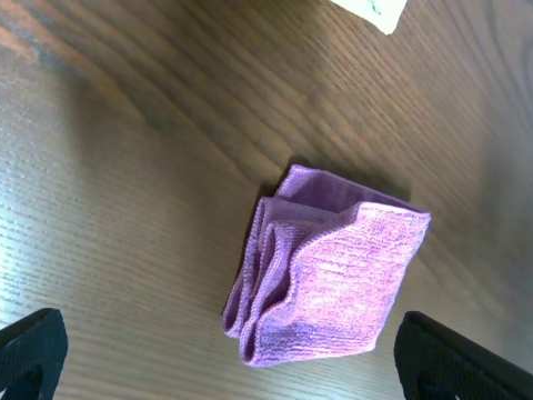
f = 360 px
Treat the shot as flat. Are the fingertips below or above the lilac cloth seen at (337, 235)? below
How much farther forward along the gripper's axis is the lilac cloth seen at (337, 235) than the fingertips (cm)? 12.2 cm
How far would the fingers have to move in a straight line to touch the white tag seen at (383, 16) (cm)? 23.2 cm
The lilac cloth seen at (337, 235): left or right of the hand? right
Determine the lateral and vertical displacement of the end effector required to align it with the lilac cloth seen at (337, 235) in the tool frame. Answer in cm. 6.9 cm right and 4.6 cm down
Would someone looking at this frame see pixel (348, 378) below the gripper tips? yes
